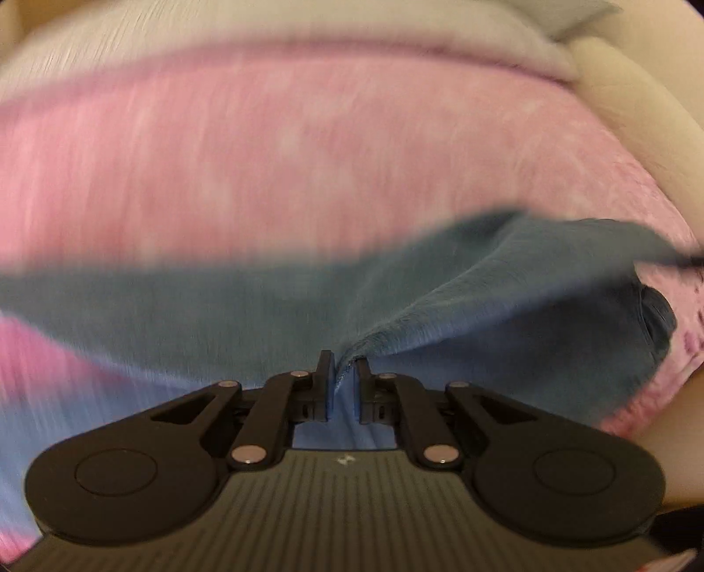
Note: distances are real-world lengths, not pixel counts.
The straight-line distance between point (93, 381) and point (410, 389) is 0.30 m.
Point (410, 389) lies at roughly 0.10 m from the camera.
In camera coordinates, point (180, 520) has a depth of 0.04 m.
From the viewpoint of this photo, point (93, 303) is 0.26 m away.
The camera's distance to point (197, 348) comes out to 0.26 m.
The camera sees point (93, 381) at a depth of 0.23 m.
